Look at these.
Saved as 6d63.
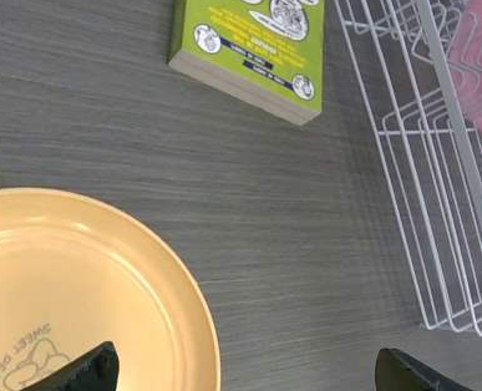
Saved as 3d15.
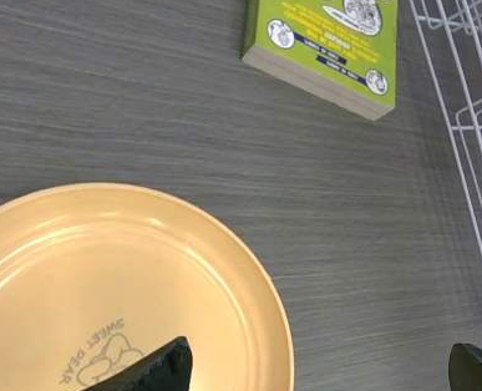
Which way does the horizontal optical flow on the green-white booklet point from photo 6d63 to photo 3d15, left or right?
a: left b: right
b
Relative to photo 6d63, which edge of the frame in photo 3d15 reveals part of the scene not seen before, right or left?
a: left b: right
a
